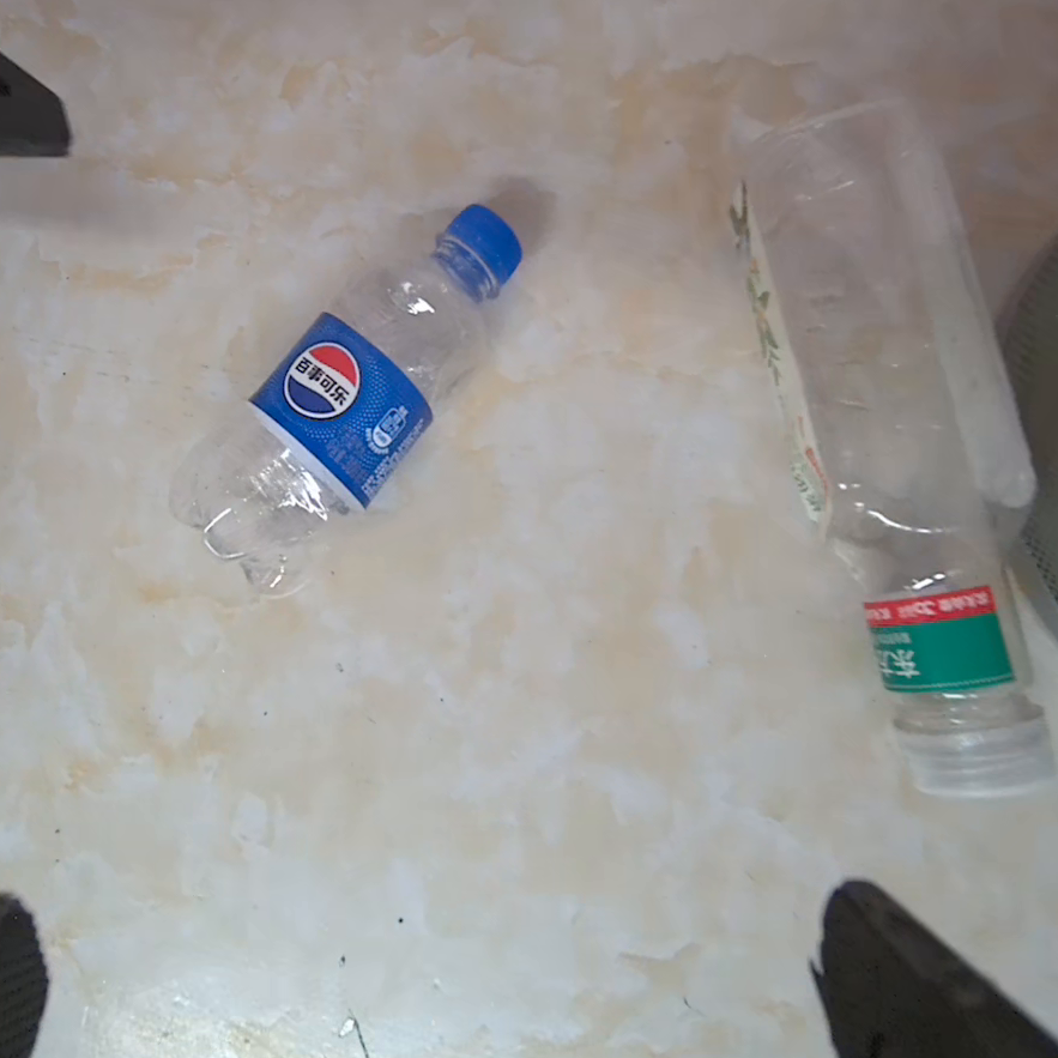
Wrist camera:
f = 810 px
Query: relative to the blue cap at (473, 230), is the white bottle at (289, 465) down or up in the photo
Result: down
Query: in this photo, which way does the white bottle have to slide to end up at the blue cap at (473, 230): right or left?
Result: right
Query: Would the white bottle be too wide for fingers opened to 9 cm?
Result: No
